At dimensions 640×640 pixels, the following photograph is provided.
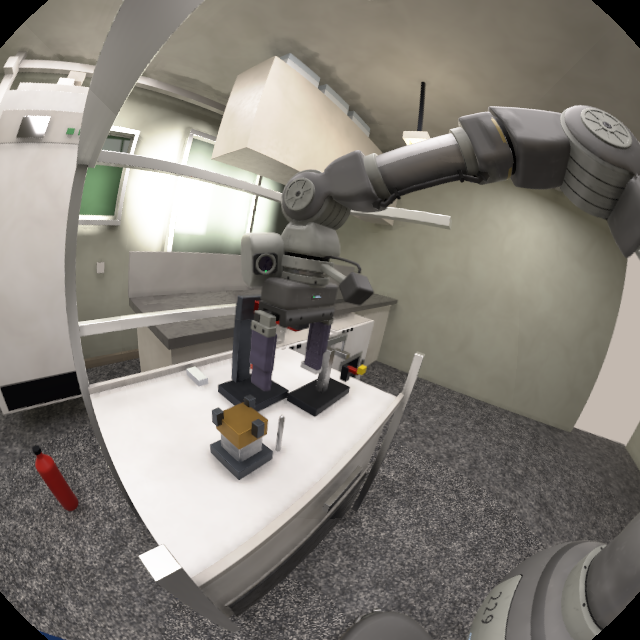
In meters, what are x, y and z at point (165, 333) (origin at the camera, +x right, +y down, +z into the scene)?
(-0.649, 0.057, 0.926)

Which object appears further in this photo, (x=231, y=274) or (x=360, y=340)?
(x=360, y=340)

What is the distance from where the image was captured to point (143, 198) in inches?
73.49

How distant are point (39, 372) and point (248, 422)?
5.264ft

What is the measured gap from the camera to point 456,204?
2.621 m

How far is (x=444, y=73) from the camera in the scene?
1000 millimetres

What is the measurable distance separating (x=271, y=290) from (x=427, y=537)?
161.3 cm

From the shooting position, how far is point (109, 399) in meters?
0.558

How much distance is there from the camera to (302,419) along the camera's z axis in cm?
73.1

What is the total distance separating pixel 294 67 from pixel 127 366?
300.9 centimetres

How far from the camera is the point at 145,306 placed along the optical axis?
1.187 m

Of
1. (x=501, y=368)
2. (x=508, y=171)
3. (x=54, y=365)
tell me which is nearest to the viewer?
(x=508, y=171)

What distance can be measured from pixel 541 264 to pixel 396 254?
6.308 feet

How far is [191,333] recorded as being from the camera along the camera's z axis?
3.240ft

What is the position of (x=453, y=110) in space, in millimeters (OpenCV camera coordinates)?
(1135, -1781, 1411)

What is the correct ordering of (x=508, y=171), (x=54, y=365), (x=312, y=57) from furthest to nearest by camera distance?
(x=312, y=57) → (x=54, y=365) → (x=508, y=171)

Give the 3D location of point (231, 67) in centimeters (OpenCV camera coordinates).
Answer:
(-72.8, -207.7, 124.0)

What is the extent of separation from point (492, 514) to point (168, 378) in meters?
2.074

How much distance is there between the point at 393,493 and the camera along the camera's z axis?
1333mm

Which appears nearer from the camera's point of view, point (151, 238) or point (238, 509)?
point (238, 509)

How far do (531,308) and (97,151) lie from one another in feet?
11.724

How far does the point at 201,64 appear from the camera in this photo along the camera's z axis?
1.136 m

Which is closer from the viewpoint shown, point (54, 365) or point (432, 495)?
point (54, 365)
